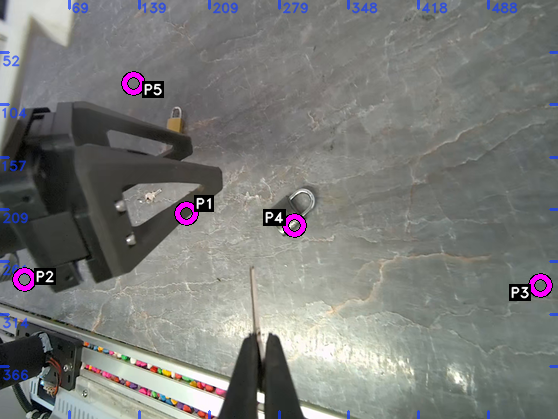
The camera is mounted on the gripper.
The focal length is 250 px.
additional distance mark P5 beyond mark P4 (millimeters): 136
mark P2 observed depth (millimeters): 479
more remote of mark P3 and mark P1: mark P3
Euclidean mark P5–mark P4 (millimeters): 371
